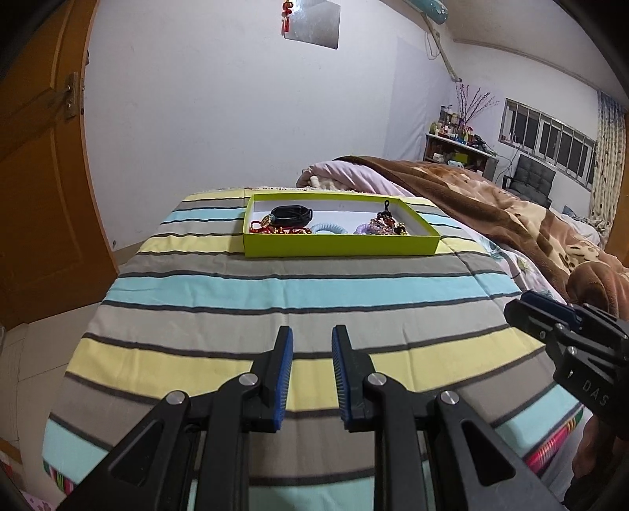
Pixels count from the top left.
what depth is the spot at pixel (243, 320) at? 21.7 centimeters
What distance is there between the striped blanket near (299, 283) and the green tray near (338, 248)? 7.5 centimeters
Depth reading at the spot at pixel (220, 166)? 117.3 centimeters
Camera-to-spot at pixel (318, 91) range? 120.7 centimeters
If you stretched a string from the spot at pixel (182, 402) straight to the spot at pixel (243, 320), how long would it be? 15.6 centimeters
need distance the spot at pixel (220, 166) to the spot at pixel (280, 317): 122.1 centimeters
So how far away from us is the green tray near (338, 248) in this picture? 30.5 centimeters
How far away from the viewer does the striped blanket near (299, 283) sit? 26.5 centimeters
